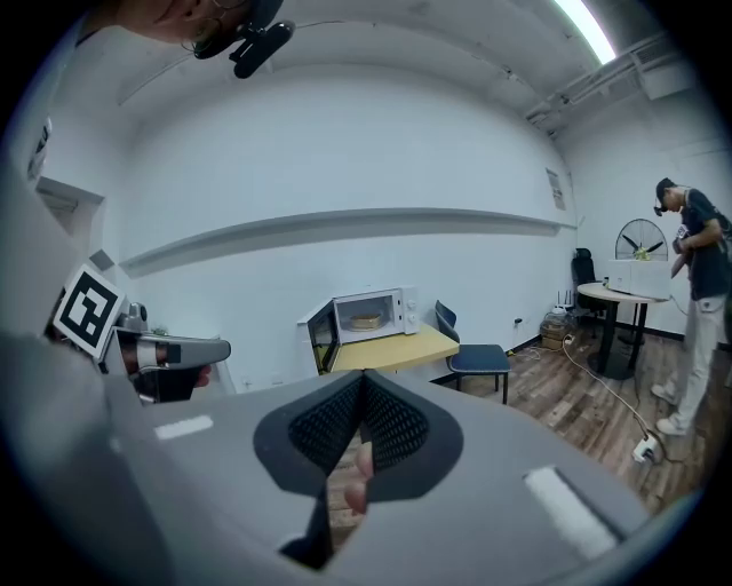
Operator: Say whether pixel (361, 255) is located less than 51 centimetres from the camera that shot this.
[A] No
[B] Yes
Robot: A
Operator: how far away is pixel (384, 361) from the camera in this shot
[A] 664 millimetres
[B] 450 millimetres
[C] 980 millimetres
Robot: A
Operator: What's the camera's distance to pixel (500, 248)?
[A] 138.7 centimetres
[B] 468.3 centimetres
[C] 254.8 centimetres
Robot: A
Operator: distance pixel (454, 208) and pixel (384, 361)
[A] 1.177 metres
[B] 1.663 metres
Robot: A
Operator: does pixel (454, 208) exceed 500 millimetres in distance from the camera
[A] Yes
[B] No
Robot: A
